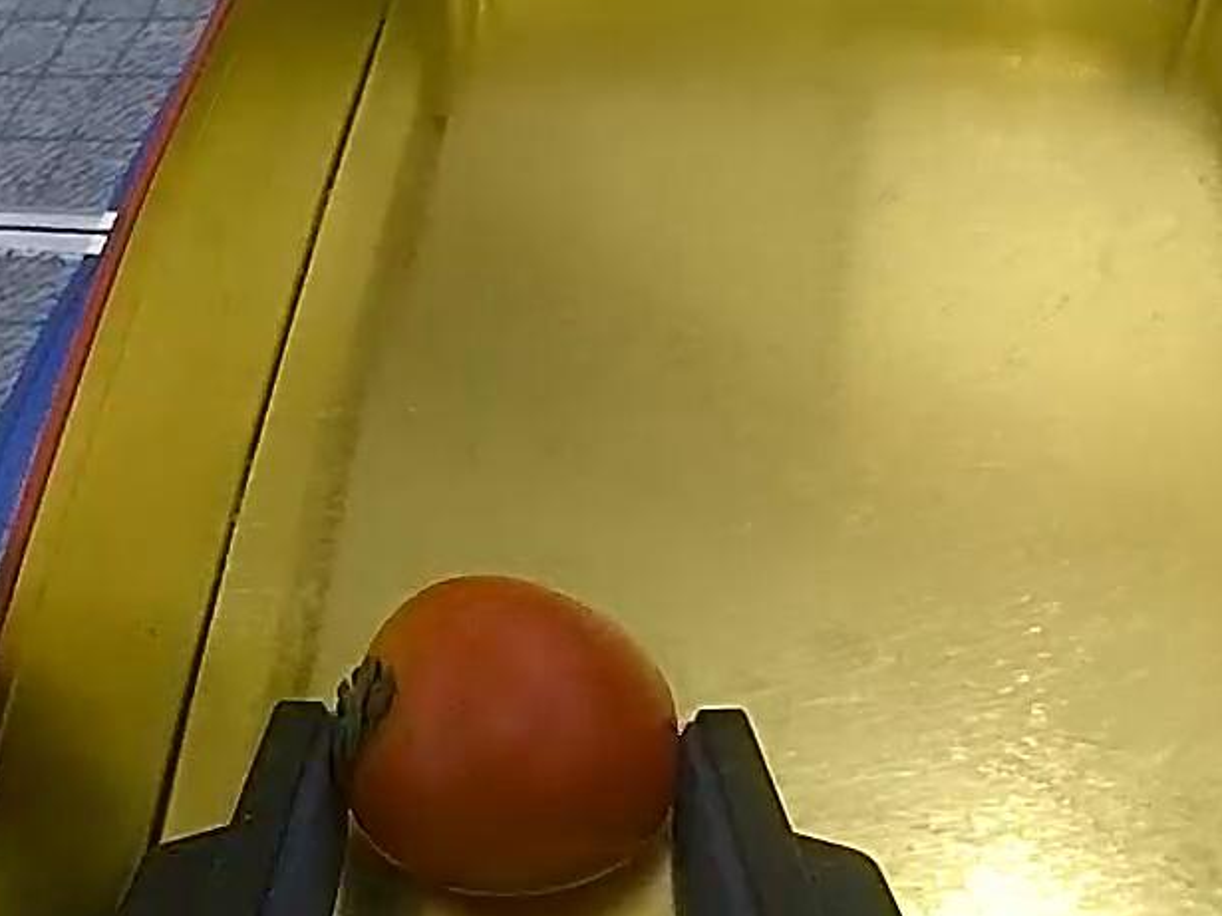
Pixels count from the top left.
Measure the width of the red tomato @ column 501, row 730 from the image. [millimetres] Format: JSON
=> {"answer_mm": 33}
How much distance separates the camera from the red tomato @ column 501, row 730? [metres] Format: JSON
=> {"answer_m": 0.108}
